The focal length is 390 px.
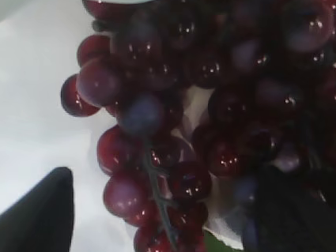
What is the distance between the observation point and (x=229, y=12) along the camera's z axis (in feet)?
0.464

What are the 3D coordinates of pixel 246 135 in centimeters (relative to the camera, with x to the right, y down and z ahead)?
(2.9, 0.3, 14.5)

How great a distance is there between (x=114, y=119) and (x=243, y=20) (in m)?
0.077

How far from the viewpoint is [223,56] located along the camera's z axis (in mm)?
141

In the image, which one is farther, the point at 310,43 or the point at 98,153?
the point at 98,153

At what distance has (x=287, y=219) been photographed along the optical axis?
0.097 meters

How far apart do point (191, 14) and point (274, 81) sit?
38 mm

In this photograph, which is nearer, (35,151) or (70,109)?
(70,109)

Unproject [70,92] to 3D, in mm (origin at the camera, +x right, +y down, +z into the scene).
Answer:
(-39, -14, 154)

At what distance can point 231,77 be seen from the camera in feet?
0.473

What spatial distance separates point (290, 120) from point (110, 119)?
0.081 m

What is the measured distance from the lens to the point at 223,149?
0.150 metres

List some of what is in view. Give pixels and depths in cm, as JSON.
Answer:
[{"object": "grapes", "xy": [220, 72], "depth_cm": 14.2}]

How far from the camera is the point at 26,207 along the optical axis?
93 millimetres

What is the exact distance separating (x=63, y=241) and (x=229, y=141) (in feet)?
0.231

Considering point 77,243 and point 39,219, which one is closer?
point 39,219

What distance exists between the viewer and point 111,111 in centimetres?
15.3

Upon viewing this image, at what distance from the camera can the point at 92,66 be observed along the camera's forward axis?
13.7 centimetres
